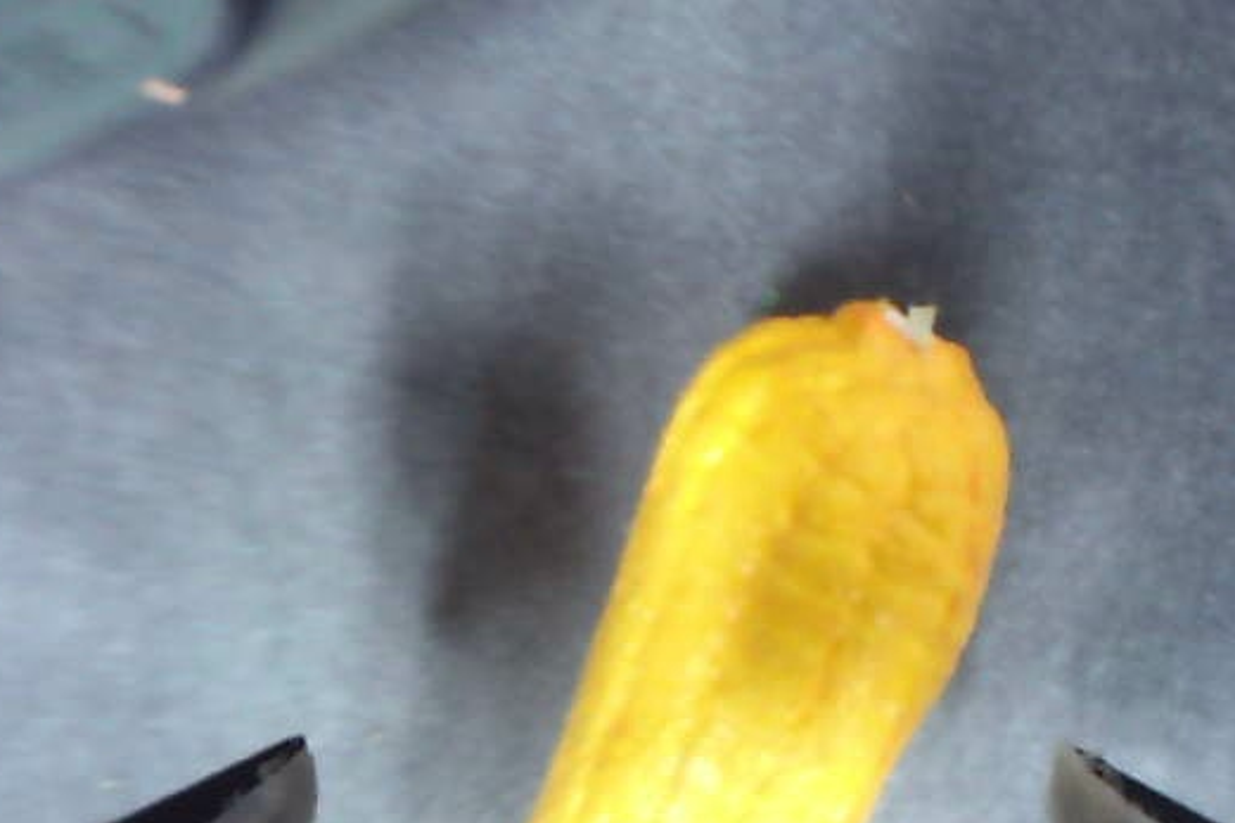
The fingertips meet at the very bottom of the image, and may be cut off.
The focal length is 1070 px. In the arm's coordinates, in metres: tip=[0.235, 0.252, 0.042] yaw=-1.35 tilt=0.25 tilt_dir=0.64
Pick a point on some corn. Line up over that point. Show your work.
Corn: at (733, 781)
Going straight down, the gripper lands at: (712, 820)
Gap right in the picture ≈ 0.003 m
Gap up in the picture ≈ 0.008 m
Picture right, in the arm's axes = (cos(yaw), sin(yaw)) = (cos(-1.35), sin(-1.35)) = (0.219, -0.976)
Picture up, in the arm's axes = (-sin(yaw), cos(yaw)) = (0.976, 0.219)
Move = gap right × picture right + gap up × picture up = 0.003 × (0.219, -0.976) + 0.008 × (0.976, 0.219) = (0.008, -0.001) m
Target = tip + move = (0.235, 0.252) + (0.008, -0.001) = (0.243, 0.251) m
Distance to move = √(0.008² + (-0.001)²) = 0.008 m
Already lined up (within 0.02 m)? 0.008 < 0.02, so yes
